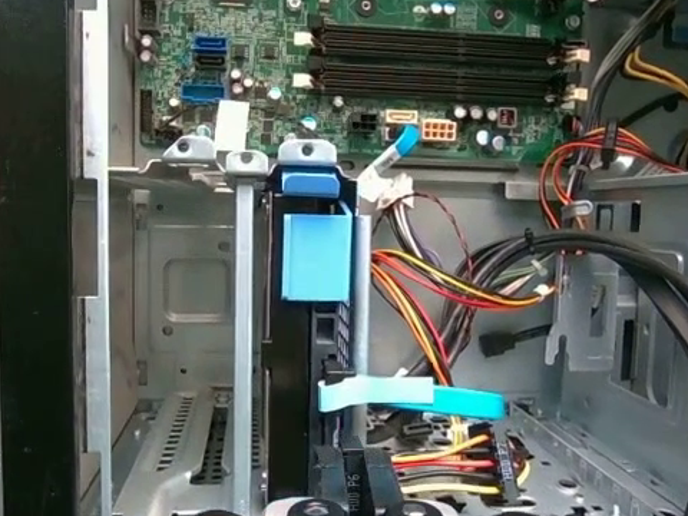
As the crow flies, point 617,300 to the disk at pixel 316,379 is 19.0 cm.
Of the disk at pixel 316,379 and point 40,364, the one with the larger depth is the disk at pixel 316,379.
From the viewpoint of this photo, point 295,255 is 17.0 cm away.
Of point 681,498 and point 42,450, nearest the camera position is point 42,450.
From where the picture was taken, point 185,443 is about 24.1 cm away.
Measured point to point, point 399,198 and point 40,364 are 20.2 cm apart.
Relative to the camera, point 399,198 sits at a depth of 30.4 cm.
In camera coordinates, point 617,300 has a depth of 29.5 cm.
